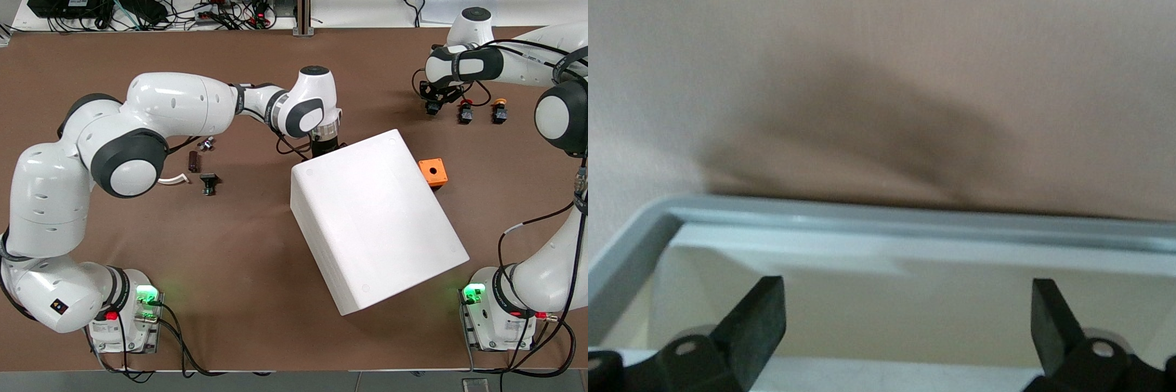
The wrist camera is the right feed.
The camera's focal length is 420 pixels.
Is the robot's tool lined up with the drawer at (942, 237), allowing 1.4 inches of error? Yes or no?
Yes

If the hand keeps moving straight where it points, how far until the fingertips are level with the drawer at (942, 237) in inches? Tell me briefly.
Roughly 1.3 inches.

